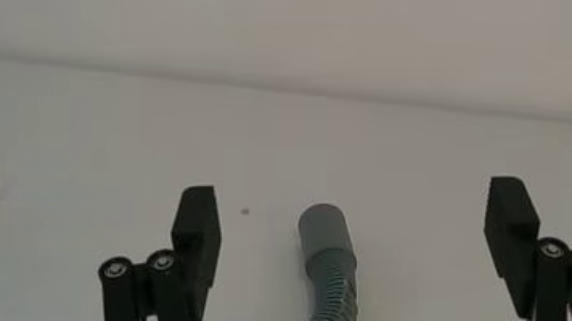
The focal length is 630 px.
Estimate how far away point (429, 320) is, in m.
0.32
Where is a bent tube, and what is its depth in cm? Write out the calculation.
Position in the image: (330, 257)
Endpoints: (304, 270), (356, 268)
Span in pixels = √((356 − 304)² + (270 − 268)²) = 52 px
Physical span ≈ 2.6 cm
Depth = focal length × physical span / span in pixels = 630 × 2.6 / 52 = 31.5 cm
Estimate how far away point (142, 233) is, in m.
0.36
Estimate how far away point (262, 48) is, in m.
0.50
